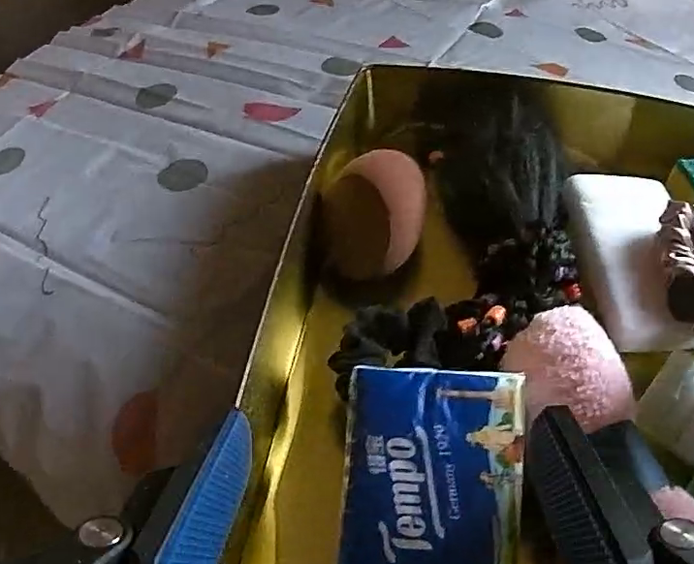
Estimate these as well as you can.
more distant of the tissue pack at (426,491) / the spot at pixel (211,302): the spot at pixel (211,302)
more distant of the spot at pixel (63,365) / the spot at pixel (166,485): the spot at pixel (63,365)
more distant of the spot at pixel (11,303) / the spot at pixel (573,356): the spot at pixel (11,303)
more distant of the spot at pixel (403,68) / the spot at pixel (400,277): the spot at pixel (403,68)
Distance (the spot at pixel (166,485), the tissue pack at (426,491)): 3.7 inches
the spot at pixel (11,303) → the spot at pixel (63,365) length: 2.1 inches
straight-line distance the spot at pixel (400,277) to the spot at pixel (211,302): 3.4 inches
